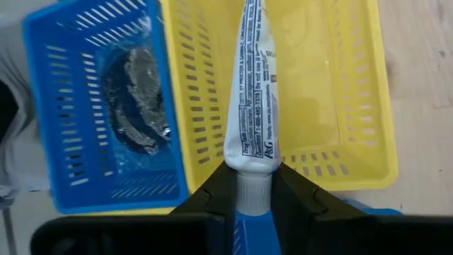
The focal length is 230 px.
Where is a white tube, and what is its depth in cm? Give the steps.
Location: (252, 149)
Edges: (229, 108), (277, 106)
Span in the image = sqrt((277 - 229)^2 + (108 - 106)^2) = 48 px
True span ≈ 1.8 cm
Distance = focal length * true span / span in the image = 230 * 1.8 / 48 = 8.6 cm
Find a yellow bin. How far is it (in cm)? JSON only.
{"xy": [337, 142], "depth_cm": 16.4}
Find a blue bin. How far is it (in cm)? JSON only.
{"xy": [76, 32], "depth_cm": 18.7}
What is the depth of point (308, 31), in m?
0.168
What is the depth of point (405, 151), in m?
0.157
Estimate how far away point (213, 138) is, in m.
0.171
